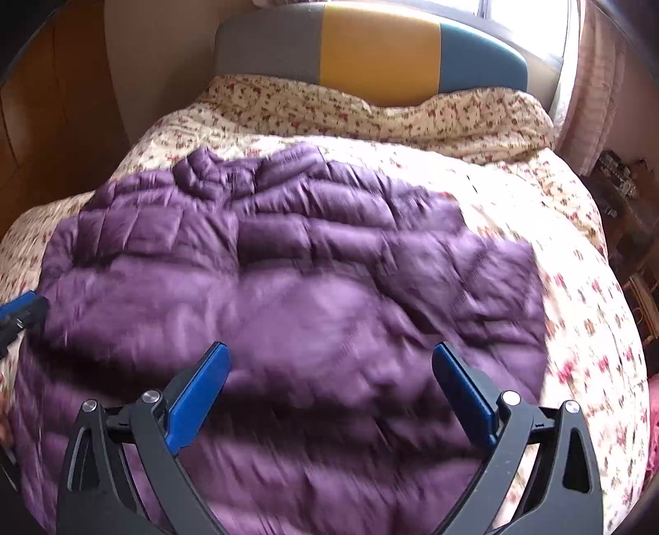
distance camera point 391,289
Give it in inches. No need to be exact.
6 inches

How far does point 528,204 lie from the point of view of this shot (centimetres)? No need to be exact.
37 centimetres

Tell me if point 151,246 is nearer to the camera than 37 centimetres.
yes

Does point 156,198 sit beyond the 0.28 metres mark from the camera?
no

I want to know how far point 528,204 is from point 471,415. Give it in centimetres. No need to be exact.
49 centimetres

